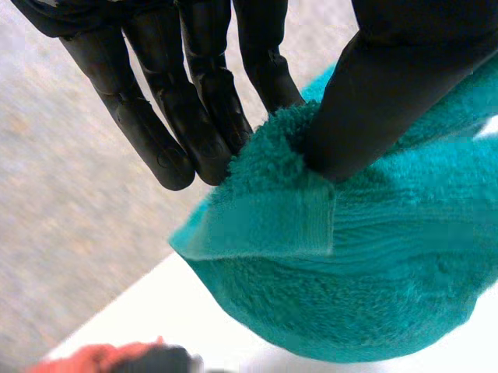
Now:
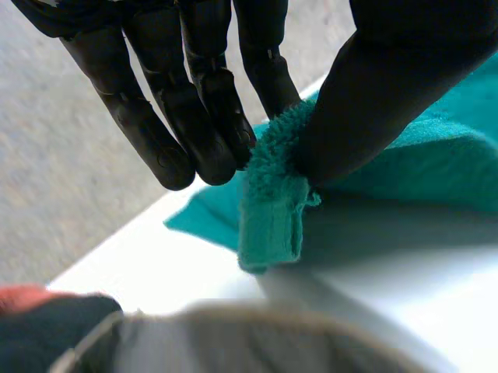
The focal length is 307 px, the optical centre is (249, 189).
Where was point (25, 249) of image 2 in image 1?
[84, 287]
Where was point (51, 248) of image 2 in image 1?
[103, 285]
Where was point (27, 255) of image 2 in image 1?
[85, 291]
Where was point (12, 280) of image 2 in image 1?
[73, 310]
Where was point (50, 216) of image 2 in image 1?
[103, 261]
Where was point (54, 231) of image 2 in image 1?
[105, 273]
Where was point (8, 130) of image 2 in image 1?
[77, 200]
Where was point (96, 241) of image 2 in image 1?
[135, 279]
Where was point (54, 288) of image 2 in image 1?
[107, 318]
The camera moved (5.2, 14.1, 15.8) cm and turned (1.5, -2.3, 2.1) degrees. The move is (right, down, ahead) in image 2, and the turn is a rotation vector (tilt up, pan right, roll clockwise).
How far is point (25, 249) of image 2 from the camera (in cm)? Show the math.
In image 1: (84, 287)
Lens distortion: small
Without the rotation = (84, 287) rotated by (-1.5, 2.3, -2.1) degrees = (102, 300)
Shift in x = 102 − 25 = 77 px
Pixels from centre = 102 − 249 = -147 px
Depth = (focal length × move right − pixels from centre × move ahead) ÷ shift = (307 × 5.2 − (-147) × 15.8) ÷ 77 = (1596.4 − (-2322.6)) ÷ 77 = 3919 ÷ 77 = 50.9 cm
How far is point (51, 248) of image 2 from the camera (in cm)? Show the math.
In image 1: (103, 285)
Lens distortion: small
Without the rotation = (103, 285) rotated by (-1.5, 2.3, -2.1) degrees = (120, 297)
Shift in x = 120 − 51 = 69 px
Pixels from centre = 120 − 249 = -129 px
Depth = (focal length × move right − pixels from centre × move ahead) ÷ shift = (307 × 5.2 − (-129) × 15.8) ÷ 69 = (1596.4 − (-2038.2)) ÷ 69 = 3634.6 ÷ 69 = 52.7 cm
